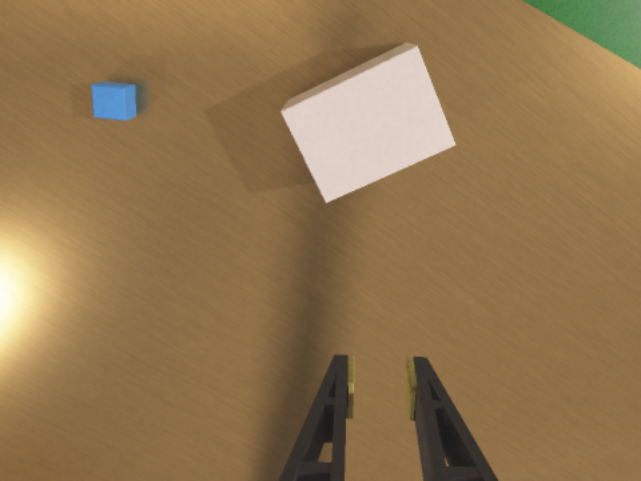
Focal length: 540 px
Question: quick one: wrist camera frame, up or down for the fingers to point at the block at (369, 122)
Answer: up

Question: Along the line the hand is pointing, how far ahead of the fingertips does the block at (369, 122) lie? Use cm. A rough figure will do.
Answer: about 14 centimetres

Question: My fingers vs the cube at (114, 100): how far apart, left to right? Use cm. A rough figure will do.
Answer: left: 14 centimetres

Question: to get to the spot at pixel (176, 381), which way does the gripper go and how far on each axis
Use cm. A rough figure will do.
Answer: left: 14 centimetres; down: 14 centimetres; forward: 18 centimetres

